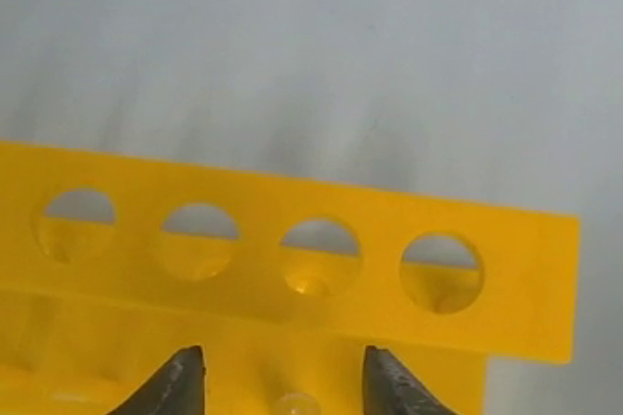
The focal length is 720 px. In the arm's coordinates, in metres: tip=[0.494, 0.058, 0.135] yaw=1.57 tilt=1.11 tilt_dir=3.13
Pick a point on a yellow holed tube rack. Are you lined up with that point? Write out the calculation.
Yellow holed tube rack: at (19, 311)
Going straight down, the gripper lands at: (281, 403)
Offset right in the image ≈ -0.093 m
Offset up in the image ≈ 0.033 m
Image right, in the arm's axes = (cos(yaw), sin(yaw)) = (cos(1.57), sin(1.57)) = (0.001, 1.000)
Image up, in the arm's axes = (-sin(yaw), cos(yaw)) = (-1.000, 0.001)
Move = offset right * image right + offset up * image up = -0.093 * (0.001, 1.000) + 0.033 * (-1.000, 0.001) = (-0.033, -0.093) m
Goal = tip + move = (0.494, 0.058) + (-0.033, -0.093) = (0.461, -0.035) m
Length of the move = sqrt((-0.033)^2 + (-0.093)^2) = 0.099 m
Lined up (within 0.02 m)? 0.099 >= 0.02, so no
